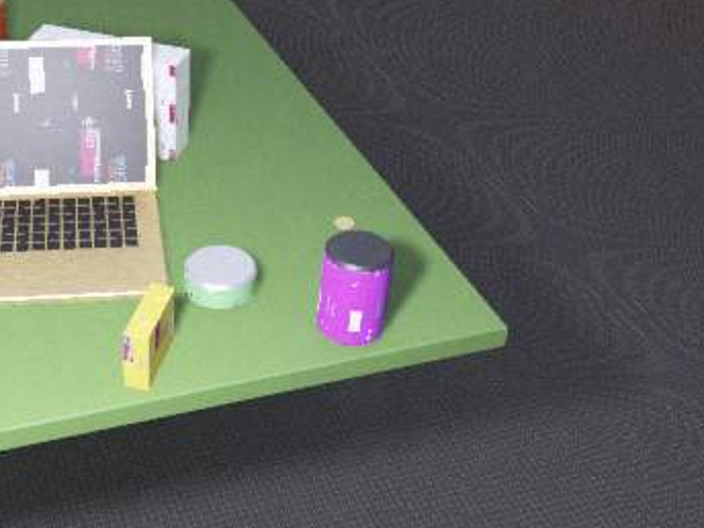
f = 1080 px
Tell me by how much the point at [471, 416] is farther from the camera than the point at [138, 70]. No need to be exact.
Approx. 3 feet.
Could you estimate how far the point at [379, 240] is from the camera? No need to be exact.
Approx. 4 feet.
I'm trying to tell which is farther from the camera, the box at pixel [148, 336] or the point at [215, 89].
The point at [215, 89].
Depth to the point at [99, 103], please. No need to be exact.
Approx. 4 feet.
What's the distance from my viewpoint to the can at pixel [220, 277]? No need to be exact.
Approx. 4 feet.
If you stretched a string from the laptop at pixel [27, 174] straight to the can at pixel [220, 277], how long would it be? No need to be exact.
Approx. 1 foot.
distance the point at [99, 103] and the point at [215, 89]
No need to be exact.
Approx. 1 foot.
